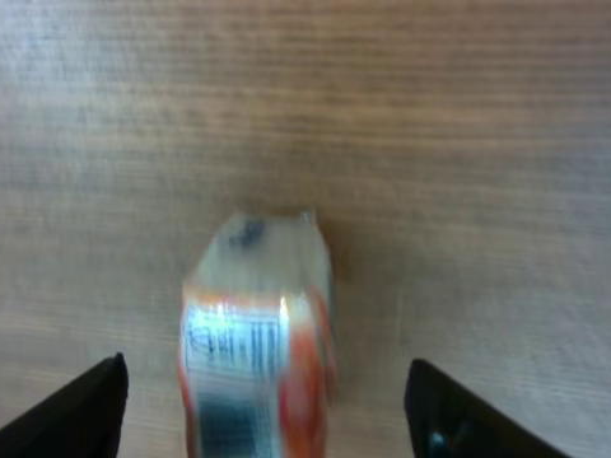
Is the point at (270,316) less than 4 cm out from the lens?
no

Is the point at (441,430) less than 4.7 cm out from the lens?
no

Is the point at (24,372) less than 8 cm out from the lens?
no

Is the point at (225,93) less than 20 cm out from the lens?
yes

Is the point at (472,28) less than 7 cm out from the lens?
no

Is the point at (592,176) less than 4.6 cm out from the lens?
no

